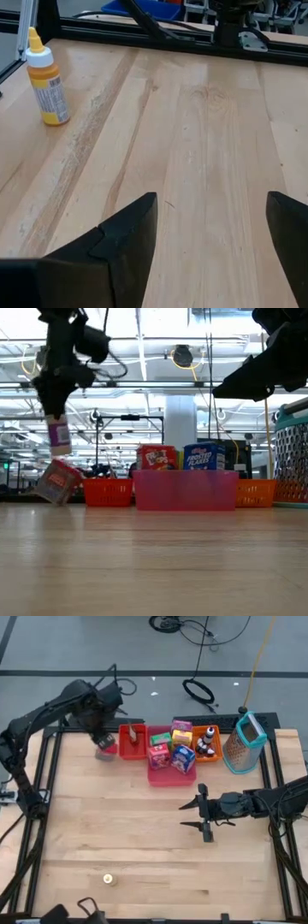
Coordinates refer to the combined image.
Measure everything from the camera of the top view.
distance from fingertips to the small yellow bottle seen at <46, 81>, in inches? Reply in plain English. Distance from the claw tips to the small yellow bottle seen at <46, 81> is estimated at 12 inches.
